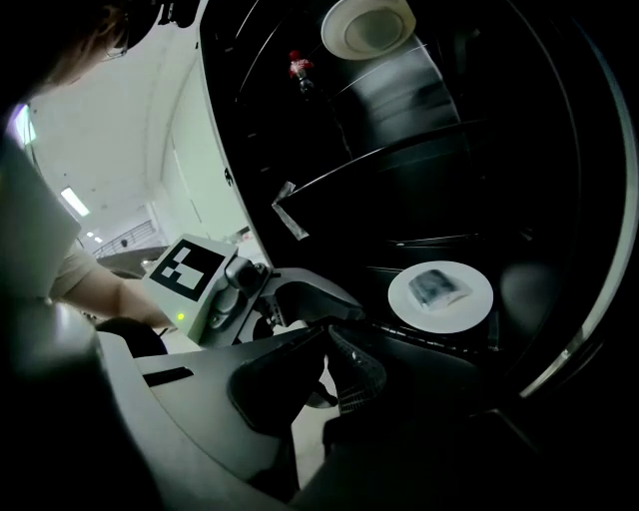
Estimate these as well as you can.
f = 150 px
Depth estimate for the surface at (x=409, y=307), please.
A. 19.0 cm
B. 9.1 cm
-> A
How far into the scene is the surface at (x=420, y=316), counting from the camera?
A. 17.2 cm
B. 28.8 cm
-> A
For this image, determine the depth of the surface at (x=224, y=203).
A. 286.0 cm
B. 182.8 cm
C. 116.9 cm
D. 74.7 cm
-> C
Give me the range from the camera to the surface at (x=390, y=294).
A. 13.2 cm
B. 21.8 cm
C. 8.0 cm
-> B
Pick the nearer of the surface at (x=199, y=326) and the surface at (x=454, y=319).
A. the surface at (x=199, y=326)
B. the surface at (x=454, y=319)
-> A
In this picture, how far from the camera is the surface at (x=205, y=212)?
A. 142.3 cm
B. 94.1 cm
C. 325.3 cm
D. 215.2 cm
-> A
Determine the distance from the surface at (x=224, y=203) to the surface at (x=205, y=212).
A. 53.4 cm
B. 25.9 cm
-> A
How far would I have to move to get from the surface at (x=199, y=326) to the surface at (x=454, y=319) in a straight line?
A. 89.0 cm
B. 25.8 cm
C. 39.0 cm
D. 58.9 cm
-> B
